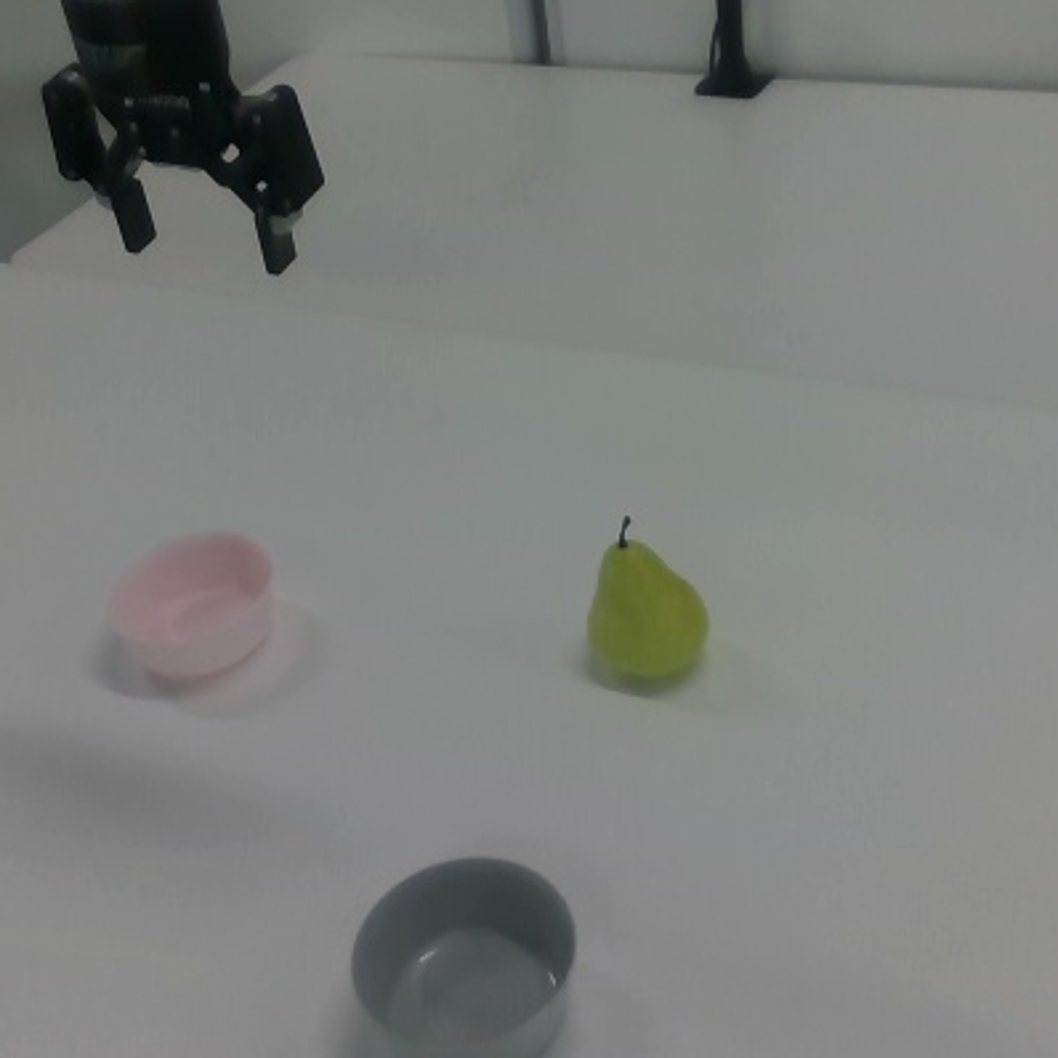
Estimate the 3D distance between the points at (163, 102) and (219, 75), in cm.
3.5
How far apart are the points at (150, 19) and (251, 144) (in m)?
0.095
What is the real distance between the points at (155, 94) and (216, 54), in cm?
3.7
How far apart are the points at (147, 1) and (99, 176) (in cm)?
12.3
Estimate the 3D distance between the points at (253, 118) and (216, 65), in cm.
3.4
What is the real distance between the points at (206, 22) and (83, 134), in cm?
11.9
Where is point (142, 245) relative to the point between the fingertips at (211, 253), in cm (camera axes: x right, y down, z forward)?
-4.1, -0.6, 1.3
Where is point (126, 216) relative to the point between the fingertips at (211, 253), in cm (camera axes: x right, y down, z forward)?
-4.6, -2.0, -0.4
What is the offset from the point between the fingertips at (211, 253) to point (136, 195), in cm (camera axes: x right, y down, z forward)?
-4.2, -3.3, 0.2
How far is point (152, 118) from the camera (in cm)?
83.5
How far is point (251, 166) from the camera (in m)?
0.841
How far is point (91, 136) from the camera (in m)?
0.888
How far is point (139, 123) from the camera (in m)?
0.832
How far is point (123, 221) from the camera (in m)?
0.893
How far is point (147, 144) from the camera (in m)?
0.849
